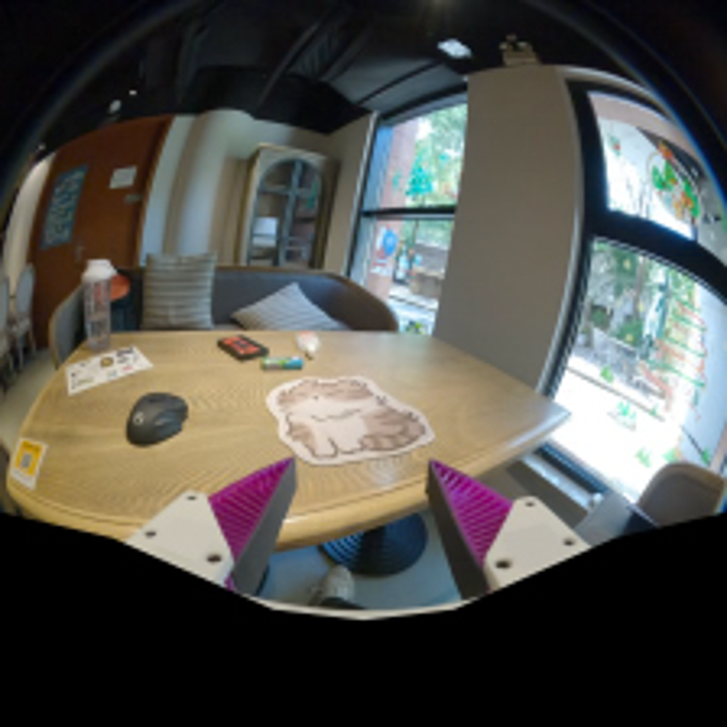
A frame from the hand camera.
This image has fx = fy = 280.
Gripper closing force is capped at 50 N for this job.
What's the depth to the point at (300, 264)? 269.0 centimetres
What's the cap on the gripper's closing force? 50 N
Work out whether the point at (465, 271) or the round wooden table at (423, 384) is the more distant one. the point at (465, 271)
Any idea how far the point at (465, 271) is from the dark mouse at (157, 417)? 141.7 centimetres
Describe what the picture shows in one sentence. A two-fingered gripper faces a wooden table holding a mouse, a cat-shaped mat, a bottle and a few small items, with a sofa behind it and windows on the right.
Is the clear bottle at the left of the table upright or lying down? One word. Upright
From where this photo was taken, how far away is the dark mouse at (157, 417)? 29.8 centimetres
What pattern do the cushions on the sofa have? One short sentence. The cushions have stripes.
